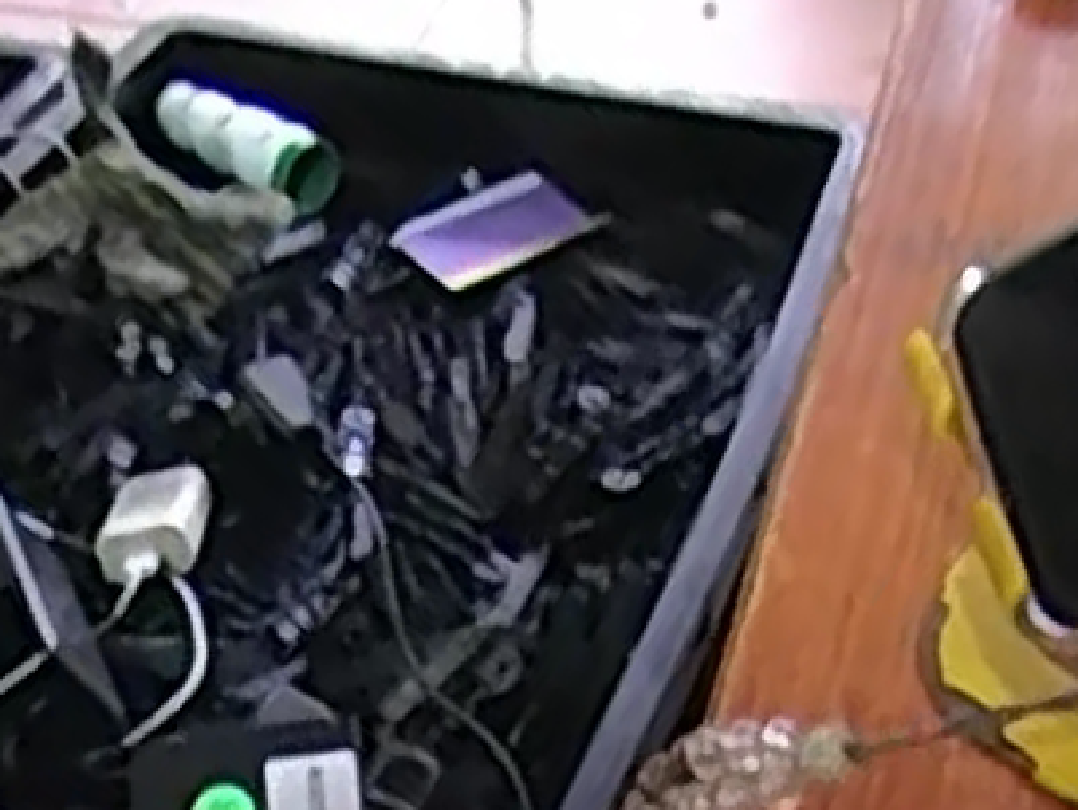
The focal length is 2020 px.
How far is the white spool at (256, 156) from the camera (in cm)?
107.7
